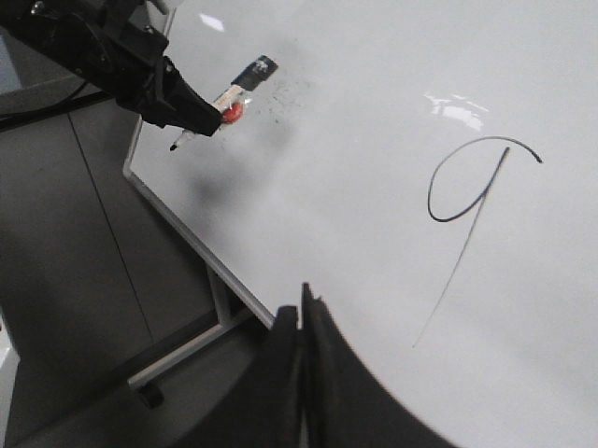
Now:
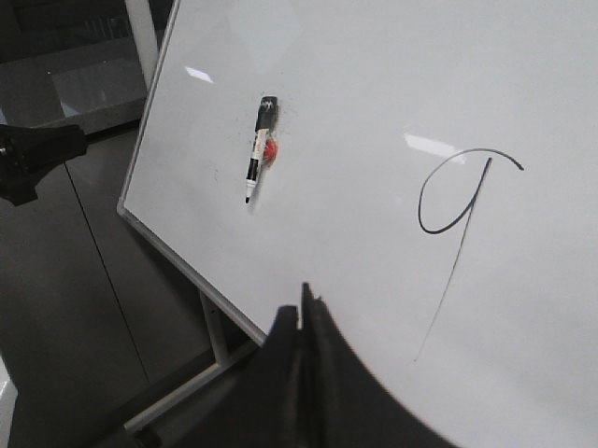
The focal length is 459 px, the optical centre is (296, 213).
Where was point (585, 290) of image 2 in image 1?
[594, 292]
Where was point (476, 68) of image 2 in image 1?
[500, 49]
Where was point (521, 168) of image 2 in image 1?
[540, 160]
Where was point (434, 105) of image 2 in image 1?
[452, 85]
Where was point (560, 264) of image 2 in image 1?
[571, 263]
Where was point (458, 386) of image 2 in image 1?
[455, 376]
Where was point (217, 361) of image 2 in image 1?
[220, 322]
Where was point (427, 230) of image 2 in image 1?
[436, 217]
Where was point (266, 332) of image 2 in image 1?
[267, 306]
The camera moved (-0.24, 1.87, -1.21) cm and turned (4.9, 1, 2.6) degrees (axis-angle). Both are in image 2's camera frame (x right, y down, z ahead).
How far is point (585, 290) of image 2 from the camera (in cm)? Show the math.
In image 1: (594, 292)
Lens distortion: small
Without the rotation = (594, 292) rotated by (-4.9, -1, -2.6) degrees = (592, 318)
Parallax in y = 318 − 290 = 28 px
Pixels from centre = 318 − 213 = 105 px
Depth = (focal length × move down − pixels from centre × move ahead) ÷ parallax = (459 × 1.87 − 105 × (-1.21)) ÷ 28 = (858.33 − (-127.05)) ÷ 28 = 985.38 ÷ 28 = 35.2 cm
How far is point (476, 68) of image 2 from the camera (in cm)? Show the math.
In image 1: (500, 49)
Lens distortion: small
Without the rotation = (500, 49) rotated by (-4.9, -1, -2.6) degrees = (479, 85)
Parallax in y = 85 − 68 = 17 px
Pixels from centre = 85 − 213 = -128 px
Depth = (focal length × move down − pixels from centre × move ahead) ÷ parallax = (459 × 1.87 − (-128) × (-1.21)) ÷ 17 = (858.33 − 154.88) ÷ 17 = 703.45 ÷ 17 = 41.4 cm
